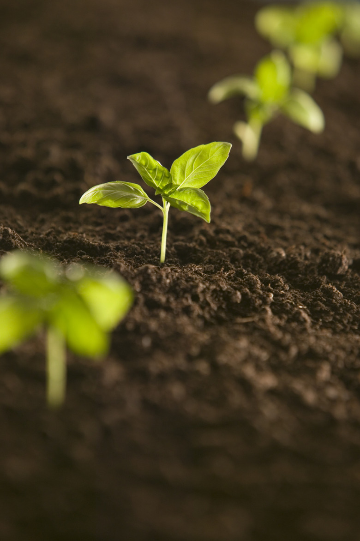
depth to the pale green stem at (55, 367): 21.4 centimeters
direct distance the pale green stem at (55, 367)–the sprout at (167, 184): 8.7 centimeters
the sprout at (167, 184) camera depth: 25.6 centimeters
